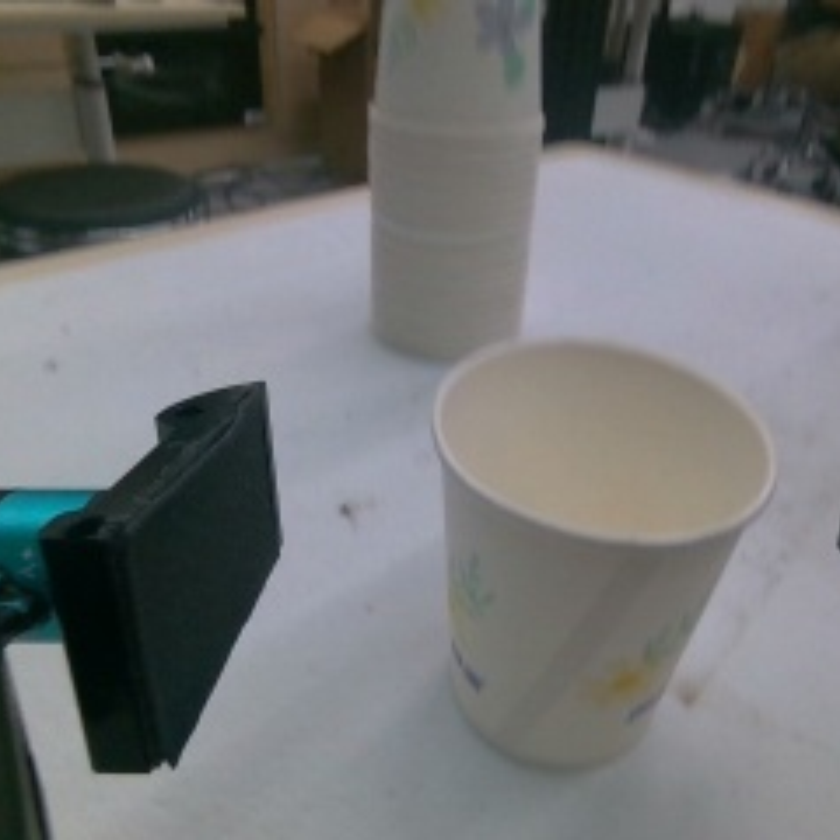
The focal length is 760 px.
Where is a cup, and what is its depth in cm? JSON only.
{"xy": [603, 554], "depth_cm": 12.6}
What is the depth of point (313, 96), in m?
2.792
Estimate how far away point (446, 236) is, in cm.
31.0
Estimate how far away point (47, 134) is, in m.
1.711
